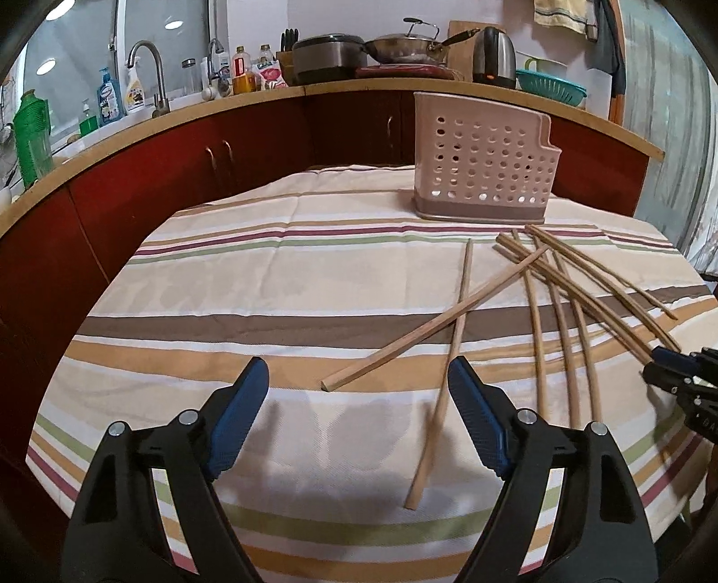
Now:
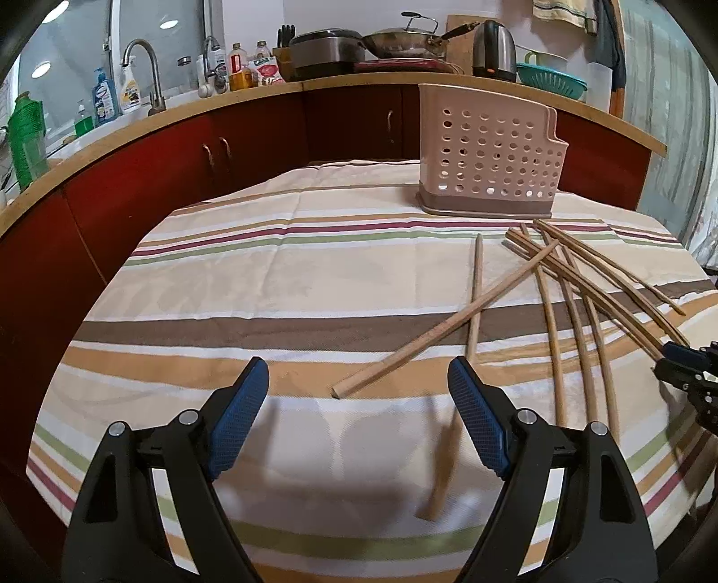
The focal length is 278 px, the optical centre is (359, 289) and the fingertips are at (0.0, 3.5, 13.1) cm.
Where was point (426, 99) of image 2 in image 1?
[420, 107]
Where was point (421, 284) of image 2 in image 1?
[411, 286]
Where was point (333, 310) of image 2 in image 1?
[325, 309]
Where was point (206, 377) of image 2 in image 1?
[205, 370]
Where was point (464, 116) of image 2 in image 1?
[457, 124]
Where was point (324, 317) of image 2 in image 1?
[317, 316]
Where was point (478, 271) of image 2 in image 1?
[467, 274]
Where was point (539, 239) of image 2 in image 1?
[530, 244]
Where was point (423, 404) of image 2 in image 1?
[408, 398]
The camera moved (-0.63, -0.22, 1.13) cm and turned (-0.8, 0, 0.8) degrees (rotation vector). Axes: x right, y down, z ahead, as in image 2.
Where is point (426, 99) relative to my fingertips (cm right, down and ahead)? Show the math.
Match in image 1: (420, 107)
Lens distortion: too large to triangulate
Depth by eye ≈ 22.5 cm
Right of the camera ≈ 6.7 cm
Down from the camera ≈ -19.1 cm
Offset = (right, down, depth) − fingertips = (6.7, -19.1, 22.5) − (0.0, 3.5, 13.1) = (6.7, -22.6, 9.4) cm
Between the fingers? no
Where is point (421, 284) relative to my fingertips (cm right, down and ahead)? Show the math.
Match in image 1: (411, 286)
Lens distortion: too large to triangulate
Depth by eye ≈ 21.2 cm
Right of the camera = (x − centre x) × depth / focal length = (421 − 359) × 21.2 / 278 = 4.7 cm
Down from the camera = (y − centre y) × depth / focal length = (284 − 289) × 21.2 / 278 = -0.4 cm
Offset = (right, down, depth) − fingertips = (4.7, -0.4, 21.2) − (0.0, 3.5, 13.1) = (4.7, -3.9, 8.1) cm
Between the fingers? no
